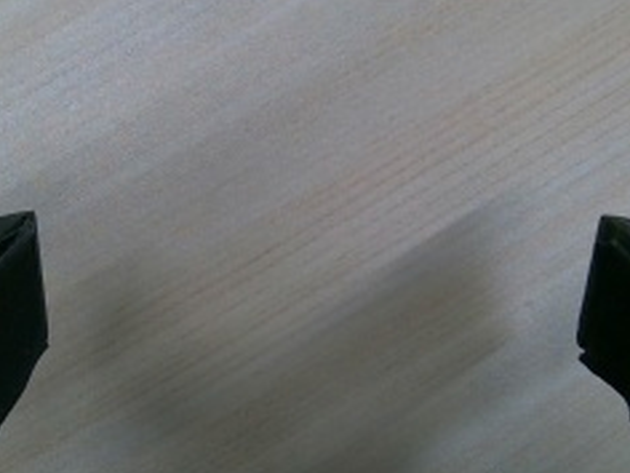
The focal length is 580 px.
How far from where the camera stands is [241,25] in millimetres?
116

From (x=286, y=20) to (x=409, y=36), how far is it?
0.026m

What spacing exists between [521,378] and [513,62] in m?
0.064

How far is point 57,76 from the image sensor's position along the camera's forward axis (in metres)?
0.111

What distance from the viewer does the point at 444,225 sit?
119mm

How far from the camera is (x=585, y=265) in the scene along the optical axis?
0.122m

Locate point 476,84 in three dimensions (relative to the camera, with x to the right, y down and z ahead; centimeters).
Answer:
(3.3, -3.1, 12.1)

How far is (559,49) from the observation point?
12.3cm

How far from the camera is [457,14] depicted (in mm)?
121

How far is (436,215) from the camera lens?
4.67 inches

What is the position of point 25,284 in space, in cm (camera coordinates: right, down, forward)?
(-4.2, 0.7, 8.0)

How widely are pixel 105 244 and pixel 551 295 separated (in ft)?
0.292

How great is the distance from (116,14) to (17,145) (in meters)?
0.033

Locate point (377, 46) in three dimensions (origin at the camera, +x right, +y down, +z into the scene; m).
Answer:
(0.013, -0.039, 0.119)

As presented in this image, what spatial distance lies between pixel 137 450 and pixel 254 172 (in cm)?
5.8

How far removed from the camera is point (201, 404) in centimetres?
11.2

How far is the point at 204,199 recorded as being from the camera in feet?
0.373

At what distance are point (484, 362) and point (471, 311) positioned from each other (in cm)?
1.0
